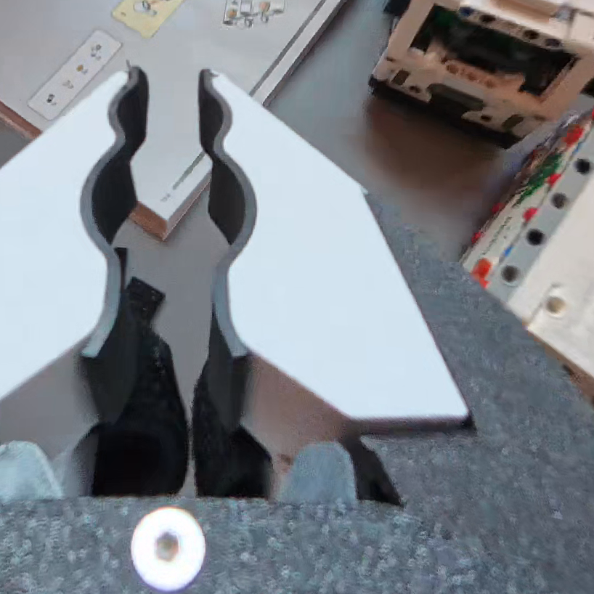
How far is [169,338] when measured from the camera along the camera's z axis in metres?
0.249

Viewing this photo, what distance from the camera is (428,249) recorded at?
0.303ft

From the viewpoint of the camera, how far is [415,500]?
67 mm

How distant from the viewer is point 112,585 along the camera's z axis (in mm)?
53

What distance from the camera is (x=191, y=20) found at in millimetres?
266

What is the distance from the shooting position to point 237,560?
0.185ft

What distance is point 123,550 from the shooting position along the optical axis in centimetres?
5.5

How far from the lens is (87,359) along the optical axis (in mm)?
70

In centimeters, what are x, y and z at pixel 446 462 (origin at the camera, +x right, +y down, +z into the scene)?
(1.4, 1.5, 7.1)

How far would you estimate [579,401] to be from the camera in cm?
7.9
